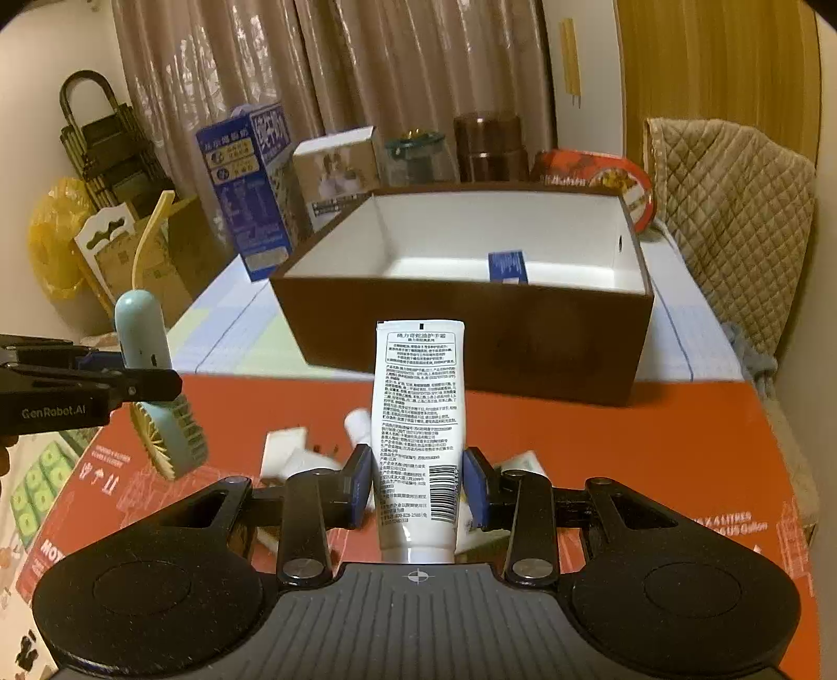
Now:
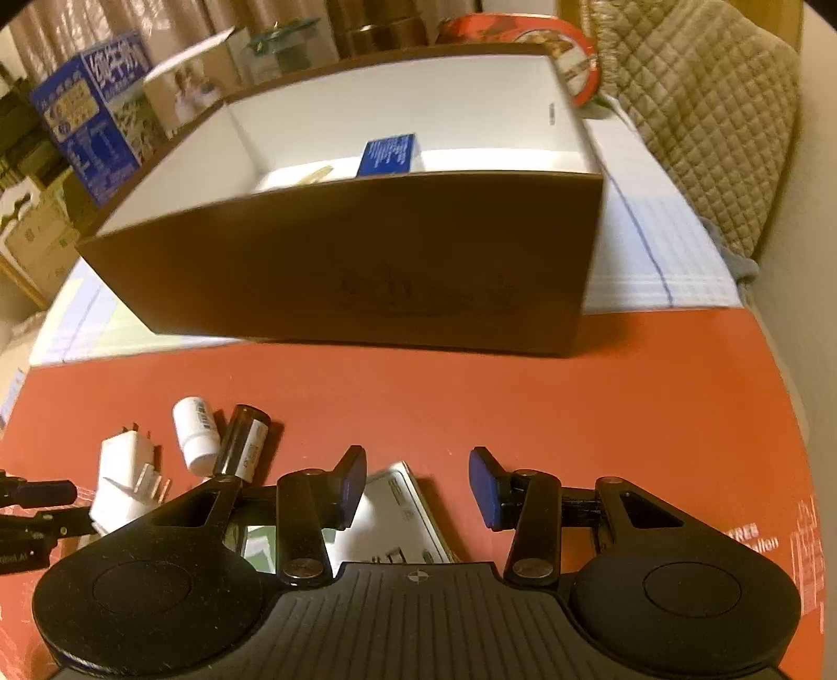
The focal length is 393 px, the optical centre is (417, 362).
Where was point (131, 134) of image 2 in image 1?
[279, 197]
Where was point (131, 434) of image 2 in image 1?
[301, 431]
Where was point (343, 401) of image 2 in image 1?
[476, 426]
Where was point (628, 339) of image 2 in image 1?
[662, 400]
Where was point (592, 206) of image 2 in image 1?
[646, 316]
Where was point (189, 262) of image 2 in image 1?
[382, 314]
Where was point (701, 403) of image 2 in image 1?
[709, 439]
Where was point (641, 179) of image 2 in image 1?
[679, 292]
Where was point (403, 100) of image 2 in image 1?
[513, 221]
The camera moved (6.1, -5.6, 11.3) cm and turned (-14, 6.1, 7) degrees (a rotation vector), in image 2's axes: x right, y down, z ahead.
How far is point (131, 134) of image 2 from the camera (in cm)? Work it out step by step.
Same point in image 1: (279, 197)
Lens distortion: too large to triangulate
Depth ≈ 34.0 cm
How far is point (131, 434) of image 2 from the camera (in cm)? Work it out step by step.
Same point in image 1: (301, 431)
Lens distortion: too large to triangulate
Depth ≈ 21.5 cm
